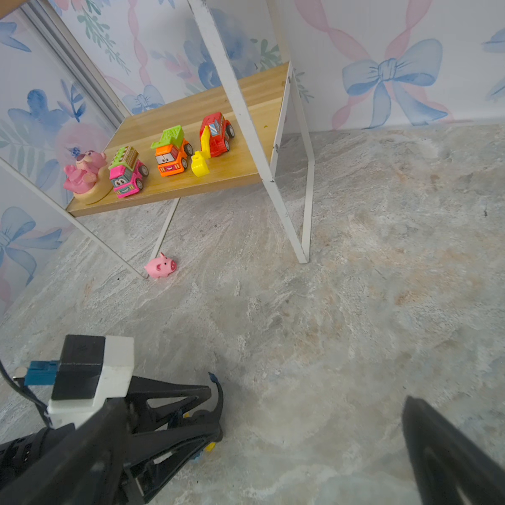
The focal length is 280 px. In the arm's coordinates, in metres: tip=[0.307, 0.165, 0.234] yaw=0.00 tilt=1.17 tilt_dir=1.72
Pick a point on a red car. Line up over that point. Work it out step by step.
Red car: pixel (221, 132)
Going straight down, the gripper lands at: (346, 464)
Offset right in the image ≈ -0.059 m
Offset up in the image ≈ 0.261 m
Image right, in the arm's axes = (cos(yaw), sin(yaw)) = (cos(0.00), sin(0.00)) = (1.000, 0.000)
Image up, in the arm's axes = (-sin(yaw), cos(yaw)) = (0.000, 1.000)
Move = offset right * image right + offset up * image up = -0.059 * (1.000, 0.000) + 0.261 * (0.000, 1.000) = (-0.059, 0.261) m
Target = tip + move = (0.307, 0.165) + (-0.059, 0.261) = (0.248, 0.426) m
Length of the move = sqrt((-0.059)^2 + 0.261^2) = 0.268 m
Already lined up (within 0.02 m)? 0.268 >= 0.02, so no
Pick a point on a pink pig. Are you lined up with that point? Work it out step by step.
Pink pig: pixel (160, 267)
Going straight down, the gripper lands at: (346, 464)
Offset right in the image ≈ -0.249 m
Offset up in the image ≈ 0.253 m
Image right, in the arm's axes = (cos(yaw), sin(yaw)) = (cos(0.00), sin(0.00)) = (1.000, 0.000)
Image up, in the arm's axes = (-sin(yaw), cos(yaw)) = (0.000, 1.000)
Move = offset right * image right + offset up * image up = -0.249 * (1.000, 0.000) + 0.253 * (0.000, 1.000) = (-0.249, 0.253) m
Target = tip + move = (0.307, 0.165) + (-0.249, 0.253) = (0.058, 0.418) m
Length of the move = sqrt((-0.249)^2 + 0.253^2) = 0.355 m
Lined up (within 0.02 m)? 0.355 >= 0.02, so no
